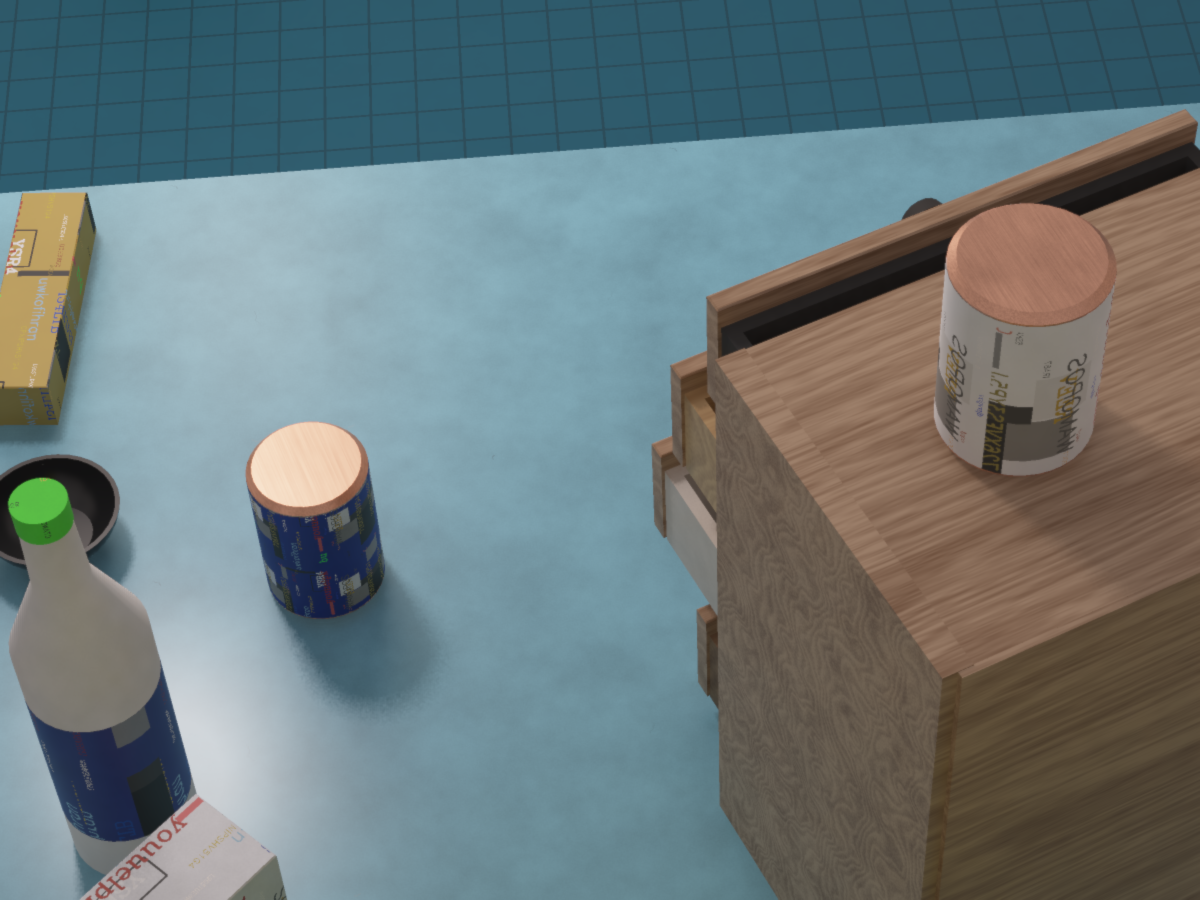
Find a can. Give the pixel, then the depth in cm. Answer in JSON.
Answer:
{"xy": [316, 519], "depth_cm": 164.2}

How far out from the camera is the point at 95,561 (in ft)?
5.77

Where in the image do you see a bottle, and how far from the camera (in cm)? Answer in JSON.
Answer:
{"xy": [93, 687], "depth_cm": 146.4}

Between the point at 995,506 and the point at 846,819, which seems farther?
the point at 846,819

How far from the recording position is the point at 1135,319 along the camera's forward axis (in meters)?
1.33

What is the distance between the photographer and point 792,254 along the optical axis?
1.91 metres

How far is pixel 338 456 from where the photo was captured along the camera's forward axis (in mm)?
1662

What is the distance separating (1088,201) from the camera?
1.43m

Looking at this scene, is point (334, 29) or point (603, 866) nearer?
point (603, 866)

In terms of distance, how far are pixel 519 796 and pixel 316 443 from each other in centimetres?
24.5

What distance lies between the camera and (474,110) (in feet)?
9.51

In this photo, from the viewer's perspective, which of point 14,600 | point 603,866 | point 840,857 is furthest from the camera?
point 14,600

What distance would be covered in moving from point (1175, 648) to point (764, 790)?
0.32 m

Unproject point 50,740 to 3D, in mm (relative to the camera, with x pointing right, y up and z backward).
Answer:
(-299, -158, -1509)

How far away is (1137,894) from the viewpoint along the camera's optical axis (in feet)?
4.74

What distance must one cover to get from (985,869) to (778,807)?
0.19 m

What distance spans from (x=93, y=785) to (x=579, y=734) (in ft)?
0.97

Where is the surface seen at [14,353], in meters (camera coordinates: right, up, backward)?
(-0.386, 0.064, -1.824)

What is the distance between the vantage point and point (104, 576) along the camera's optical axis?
146.6 centimetres
